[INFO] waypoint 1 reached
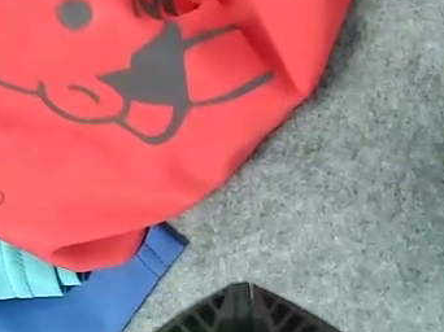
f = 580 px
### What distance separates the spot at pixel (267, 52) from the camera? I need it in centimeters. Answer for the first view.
19.4 centimetres

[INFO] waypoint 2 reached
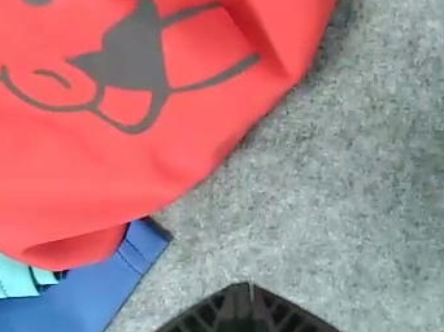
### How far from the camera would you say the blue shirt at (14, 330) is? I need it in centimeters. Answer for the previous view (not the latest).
25.2 centimetres

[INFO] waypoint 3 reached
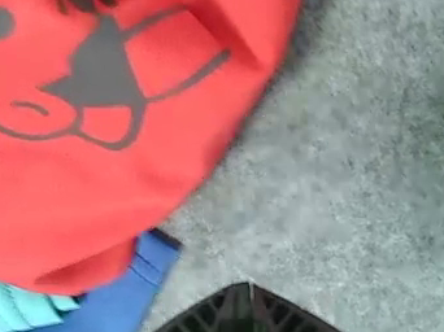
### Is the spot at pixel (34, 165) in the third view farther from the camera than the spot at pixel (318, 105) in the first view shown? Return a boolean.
False

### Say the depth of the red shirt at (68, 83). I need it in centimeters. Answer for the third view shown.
16.7 centimetres

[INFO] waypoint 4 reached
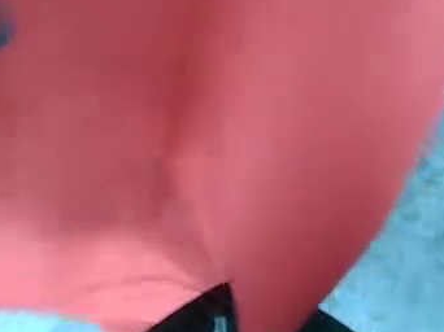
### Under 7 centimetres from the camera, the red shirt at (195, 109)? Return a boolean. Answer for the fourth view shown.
False

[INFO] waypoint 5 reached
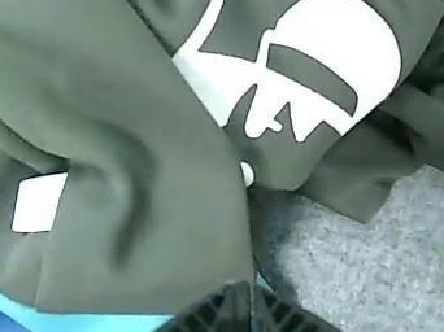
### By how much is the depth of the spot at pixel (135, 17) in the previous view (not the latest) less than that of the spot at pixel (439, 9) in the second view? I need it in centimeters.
10.0 centimetres

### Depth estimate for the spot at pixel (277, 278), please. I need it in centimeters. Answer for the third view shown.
21.7 centimetres

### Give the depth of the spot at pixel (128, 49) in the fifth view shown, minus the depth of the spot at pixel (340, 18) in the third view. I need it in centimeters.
-7.3 centimetres

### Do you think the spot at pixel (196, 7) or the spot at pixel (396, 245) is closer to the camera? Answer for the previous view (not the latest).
The spot at pixel (196, 7)

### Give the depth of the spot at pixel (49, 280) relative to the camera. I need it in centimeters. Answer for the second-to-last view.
13.7 centimetres

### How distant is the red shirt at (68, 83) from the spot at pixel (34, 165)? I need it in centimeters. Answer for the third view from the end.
3.3 centimetres

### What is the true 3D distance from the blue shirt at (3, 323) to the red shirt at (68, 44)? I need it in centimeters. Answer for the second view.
12.4 centimetres

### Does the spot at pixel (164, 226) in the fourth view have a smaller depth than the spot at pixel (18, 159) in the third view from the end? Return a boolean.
True

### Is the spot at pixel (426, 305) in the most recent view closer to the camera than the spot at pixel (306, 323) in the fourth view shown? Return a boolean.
False

